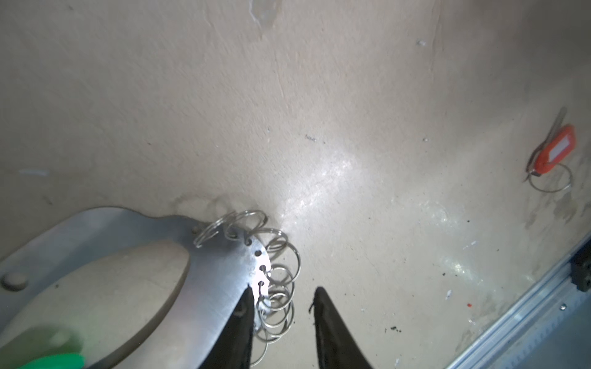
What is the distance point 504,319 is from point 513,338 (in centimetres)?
5.6

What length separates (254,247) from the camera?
0.12m

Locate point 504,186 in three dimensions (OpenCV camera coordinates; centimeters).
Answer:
(18.3, 0.7, 17.1)

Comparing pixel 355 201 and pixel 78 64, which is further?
pixel 355 201

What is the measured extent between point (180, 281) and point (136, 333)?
1.49 inches

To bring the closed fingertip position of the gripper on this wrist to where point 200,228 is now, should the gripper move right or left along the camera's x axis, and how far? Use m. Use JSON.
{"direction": "left", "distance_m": 0.042}

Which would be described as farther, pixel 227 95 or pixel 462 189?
pixel 462 189

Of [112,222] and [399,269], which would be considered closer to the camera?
[112,222]

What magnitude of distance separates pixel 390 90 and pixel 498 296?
10.34 inches

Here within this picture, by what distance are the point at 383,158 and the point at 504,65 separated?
0.10 meters

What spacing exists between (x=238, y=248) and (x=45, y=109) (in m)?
0.10

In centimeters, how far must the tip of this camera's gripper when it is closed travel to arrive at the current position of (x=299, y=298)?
5.5

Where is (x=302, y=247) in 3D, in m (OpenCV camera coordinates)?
(0.011, 0.041, 0.130)

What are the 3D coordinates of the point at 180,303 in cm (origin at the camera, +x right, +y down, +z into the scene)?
(-5.8, 6.6, 11.7)

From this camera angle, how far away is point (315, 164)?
0.380ft

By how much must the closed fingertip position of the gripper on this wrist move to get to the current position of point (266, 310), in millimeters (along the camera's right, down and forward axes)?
(-11, 29, 40)

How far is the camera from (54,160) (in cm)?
8.3

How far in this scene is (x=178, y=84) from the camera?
0.09 m

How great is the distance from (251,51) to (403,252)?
0.17 m

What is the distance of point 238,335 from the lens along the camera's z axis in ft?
0.21

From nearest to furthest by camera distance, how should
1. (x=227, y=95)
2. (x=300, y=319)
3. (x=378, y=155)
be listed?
(x=227, y=95), (x=378, y=155), (x=300, y=319)

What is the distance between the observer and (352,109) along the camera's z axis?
0.11 m

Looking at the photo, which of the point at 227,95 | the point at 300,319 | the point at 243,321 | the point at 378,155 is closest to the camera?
the point at 243,321

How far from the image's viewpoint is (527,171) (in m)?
0.17

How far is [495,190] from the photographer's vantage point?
169 millimetres

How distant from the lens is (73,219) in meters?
0.09

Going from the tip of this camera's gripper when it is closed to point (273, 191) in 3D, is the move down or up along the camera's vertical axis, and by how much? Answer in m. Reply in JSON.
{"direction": "up", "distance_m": 0.044}
